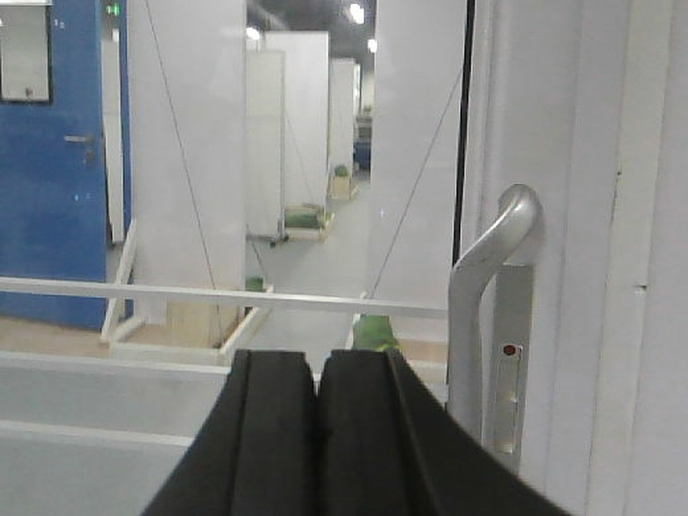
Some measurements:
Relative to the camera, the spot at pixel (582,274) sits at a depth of 497 mm.
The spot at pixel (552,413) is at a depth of 519 mm.
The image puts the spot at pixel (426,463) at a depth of 86 mm.
